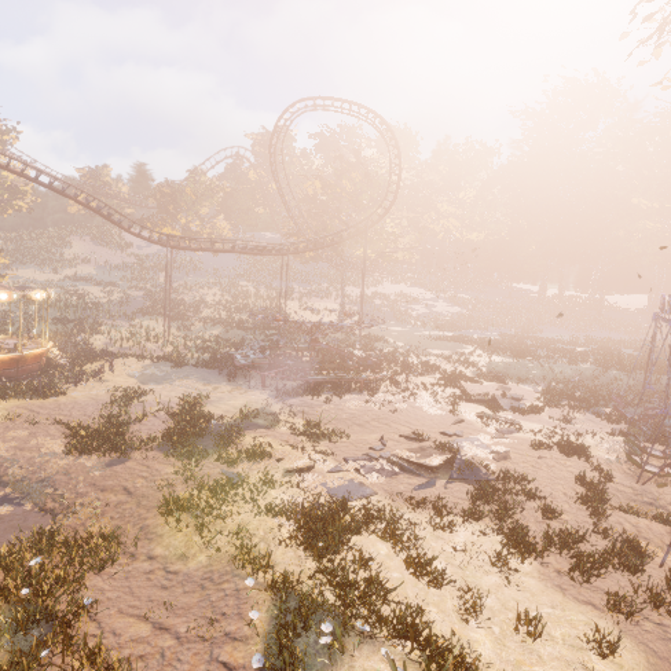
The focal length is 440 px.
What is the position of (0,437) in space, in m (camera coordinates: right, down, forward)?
(-13.22, 3.98, 17.63)

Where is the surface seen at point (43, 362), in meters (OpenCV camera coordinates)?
(-19.56, 1.70, 29.47)

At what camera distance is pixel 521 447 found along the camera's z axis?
20720mm

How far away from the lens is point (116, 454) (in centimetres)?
1678

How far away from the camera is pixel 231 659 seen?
8562 mm

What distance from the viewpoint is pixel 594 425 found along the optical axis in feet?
84.3

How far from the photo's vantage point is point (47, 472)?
15.3 meters

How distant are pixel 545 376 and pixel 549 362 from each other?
2.18 metres

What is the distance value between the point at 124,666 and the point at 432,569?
7180 mm

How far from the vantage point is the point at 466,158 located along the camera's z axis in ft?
246

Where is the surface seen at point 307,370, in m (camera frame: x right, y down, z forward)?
(-1.88, 2.23, 29.58)

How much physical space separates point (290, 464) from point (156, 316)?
114 feet

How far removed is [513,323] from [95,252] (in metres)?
62.2

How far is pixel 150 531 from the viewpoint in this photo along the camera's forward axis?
12334 mm

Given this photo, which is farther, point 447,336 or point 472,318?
point 472,318

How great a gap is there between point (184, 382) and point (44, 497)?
13.6m

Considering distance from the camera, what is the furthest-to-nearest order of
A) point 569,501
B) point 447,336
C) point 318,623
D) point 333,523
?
1. point 447,336
2. point 569,501
3. point 333,523
4. point 318,623

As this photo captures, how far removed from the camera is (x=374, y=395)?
87.0ft

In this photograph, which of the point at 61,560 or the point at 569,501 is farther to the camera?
the point at 569,501

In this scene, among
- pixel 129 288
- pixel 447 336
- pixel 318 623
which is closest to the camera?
pixel 318 623

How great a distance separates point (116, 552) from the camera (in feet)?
36.4

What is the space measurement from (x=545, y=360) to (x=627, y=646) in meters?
29.0

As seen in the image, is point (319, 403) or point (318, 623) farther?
point (319, 403)
